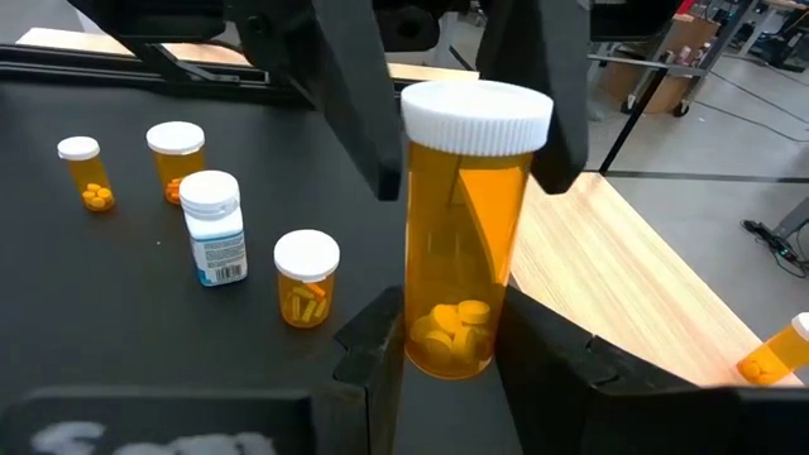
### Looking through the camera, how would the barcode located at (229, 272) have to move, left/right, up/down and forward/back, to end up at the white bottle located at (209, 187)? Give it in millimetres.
left by 1 / up by 64 / back by 33

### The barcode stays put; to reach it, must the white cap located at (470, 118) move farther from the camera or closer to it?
farther

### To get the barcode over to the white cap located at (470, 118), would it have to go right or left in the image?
right

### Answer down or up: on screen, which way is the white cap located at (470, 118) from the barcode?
up

